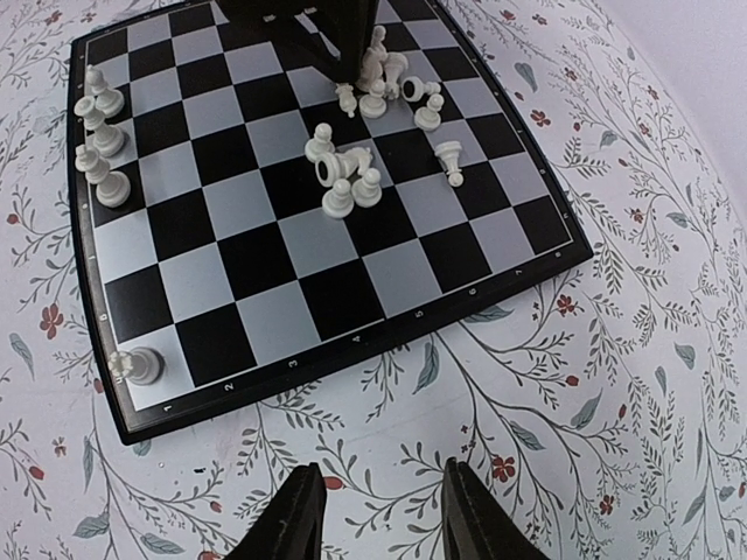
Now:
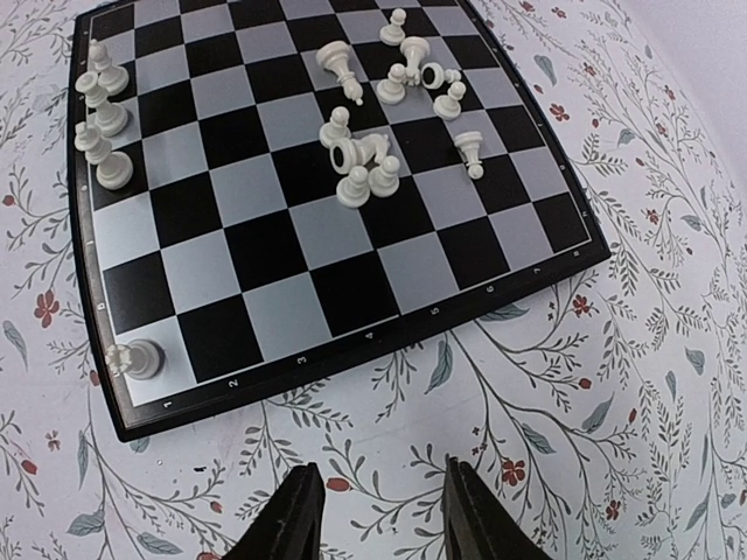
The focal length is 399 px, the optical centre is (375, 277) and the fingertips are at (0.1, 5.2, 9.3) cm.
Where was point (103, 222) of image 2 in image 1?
[103, 238]
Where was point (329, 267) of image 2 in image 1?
[317, 275]
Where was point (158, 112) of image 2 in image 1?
[152, 133]
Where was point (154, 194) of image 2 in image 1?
[151, 210]
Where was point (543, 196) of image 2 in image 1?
[523, 200]
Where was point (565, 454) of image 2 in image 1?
[555, 450]
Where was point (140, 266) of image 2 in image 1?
[139, 279]
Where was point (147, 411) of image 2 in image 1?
[148, 415]
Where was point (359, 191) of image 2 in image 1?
[342, 203]
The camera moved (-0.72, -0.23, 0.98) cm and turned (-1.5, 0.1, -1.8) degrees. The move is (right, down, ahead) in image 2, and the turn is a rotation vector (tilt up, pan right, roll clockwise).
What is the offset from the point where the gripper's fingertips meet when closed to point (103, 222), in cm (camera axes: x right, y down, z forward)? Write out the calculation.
In image 1: (103, 238)
Lens distortion: too large to triangulate
Estimated depth ≈ 16.0 cm
Right of the camera ≈ -13.1 cm
Down from the camera ≈ -2.7 cm
From the fingertips = (right, down, depth) − fingertips = (-13.1, -2.7, 16.0) − (0.1, 5.2, 9.3) = (-13.2, -7.9, 6.7) cm
Between the fingers? no
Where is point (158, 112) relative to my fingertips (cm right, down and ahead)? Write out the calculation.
In image 1: (152, 133)
Lens distortion: too large to triangulate
Estimated depth ≈ 17.8 cm
Right of the camera ≈ -11.6 cm
Down from the camera ≈ -8.8 cm
From the fingertips = (right, down, depth) − fingertips = (-11.6, -8.8, 17.8) − (0.1, 5.2, 9.3) = (-11.7, -14.0, 8.5) cm
Between the fingers? no
